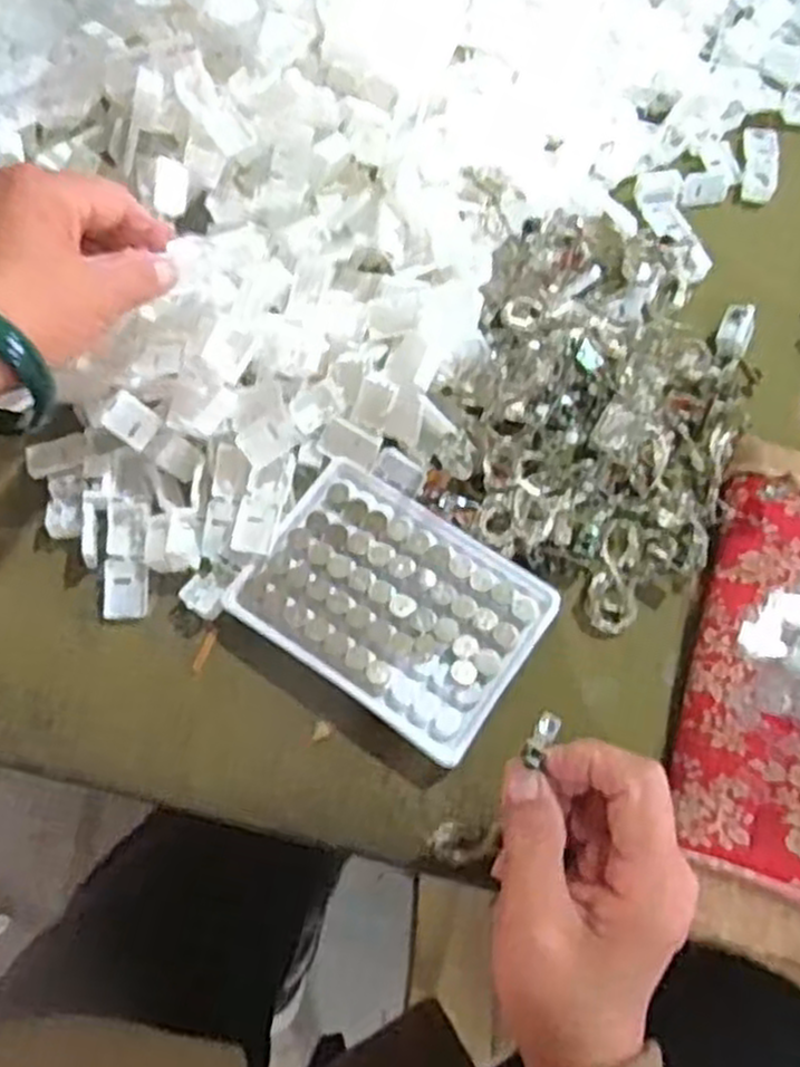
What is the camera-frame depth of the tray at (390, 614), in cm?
41.0
